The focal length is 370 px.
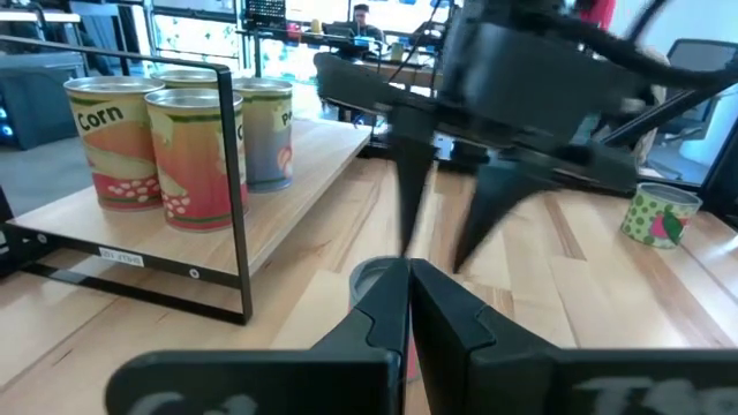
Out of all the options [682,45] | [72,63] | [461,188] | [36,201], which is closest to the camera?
[461,188]

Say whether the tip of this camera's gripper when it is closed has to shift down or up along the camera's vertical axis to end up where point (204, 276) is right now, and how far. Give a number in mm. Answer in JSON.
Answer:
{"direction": "down", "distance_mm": 27}

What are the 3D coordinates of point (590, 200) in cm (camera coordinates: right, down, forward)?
(32.2, -1.6, 54.7)

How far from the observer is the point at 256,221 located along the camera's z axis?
32.1 centimetres

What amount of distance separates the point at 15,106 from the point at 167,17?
1746 millimetres

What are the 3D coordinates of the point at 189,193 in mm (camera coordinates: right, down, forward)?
(-139, -14, 283)

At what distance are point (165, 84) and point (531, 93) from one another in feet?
0.931

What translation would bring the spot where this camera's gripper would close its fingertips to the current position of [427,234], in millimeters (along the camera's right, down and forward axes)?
(51, 7, 309)

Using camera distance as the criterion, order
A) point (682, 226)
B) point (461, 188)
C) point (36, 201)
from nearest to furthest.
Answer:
point (682, 226) → point (461, 188) → point (36, 201)

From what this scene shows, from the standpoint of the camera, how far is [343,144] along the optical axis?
21.00 inches

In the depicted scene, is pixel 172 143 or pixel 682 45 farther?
pixel 682 45

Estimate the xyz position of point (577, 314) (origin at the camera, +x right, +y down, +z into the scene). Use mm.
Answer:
(177, 89, 320)

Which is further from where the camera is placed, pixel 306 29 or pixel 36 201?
pixel 306 29

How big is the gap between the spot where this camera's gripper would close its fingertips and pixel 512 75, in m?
0.110

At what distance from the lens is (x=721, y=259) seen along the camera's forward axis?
16.73 inches

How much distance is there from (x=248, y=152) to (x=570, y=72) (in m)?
0.274

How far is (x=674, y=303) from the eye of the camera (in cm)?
34.3

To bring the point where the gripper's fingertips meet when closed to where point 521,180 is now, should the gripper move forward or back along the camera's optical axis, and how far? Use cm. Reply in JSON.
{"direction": "forward", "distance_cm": 10.6}

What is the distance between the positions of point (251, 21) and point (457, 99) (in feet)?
12.478

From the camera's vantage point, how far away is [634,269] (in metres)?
0.392

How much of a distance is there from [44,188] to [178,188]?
2.366 metres

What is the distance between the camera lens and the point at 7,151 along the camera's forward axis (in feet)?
7.768

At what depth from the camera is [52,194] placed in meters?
1.950

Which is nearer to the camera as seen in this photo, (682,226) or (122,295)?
(122,295)

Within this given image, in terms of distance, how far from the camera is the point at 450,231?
42.9 cm

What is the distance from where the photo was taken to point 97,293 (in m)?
0.287

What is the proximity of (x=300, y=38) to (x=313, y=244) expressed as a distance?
3.449m
